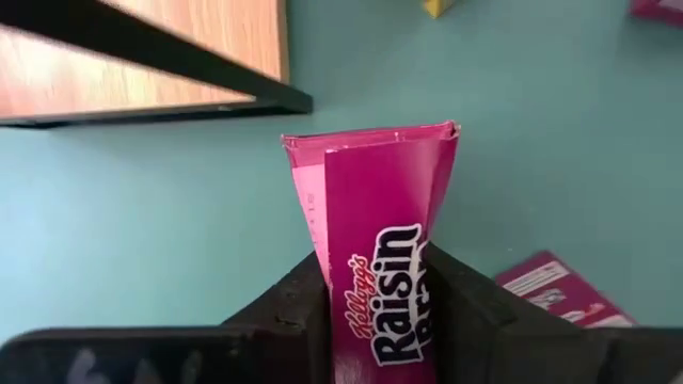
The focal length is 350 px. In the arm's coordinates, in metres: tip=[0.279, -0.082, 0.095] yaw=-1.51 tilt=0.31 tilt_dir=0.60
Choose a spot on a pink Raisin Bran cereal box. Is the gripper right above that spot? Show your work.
Pink Raisin Bran cereal box: at (376, 266)
Going straight down, the gripper lands at: (376, 255)
Error right in the image ≈ 0.002 m
Error up in the image ≈ 0.008 m (as if seen from straight overhead; perspective puts the point's pixel below the landing spot)
Image right, in the arm's axes = (cos(yaw), sin(yaw)) = (cos(-1.51), sin(-1.51)) = (0.061, -0.998)
Image up, in the arm's axes = (-sin(yaw), cos(yaw)) = (0.998, 0.061)
Move = error right · image right + error up · image up = 0.002 · (0.061, -0.998) + 0.008 · (0.998, 0.061) = (0.008, -0.002) m
Target = tip + move = (0.279, -0.082) + (0.008, -0.002) = (0.287, -0.084) m
Length of the move = √(0.008² + (-0.002)²) = 0.008 m
Lined up (within 0.02 m)? 0.008 < 0.02, so yes
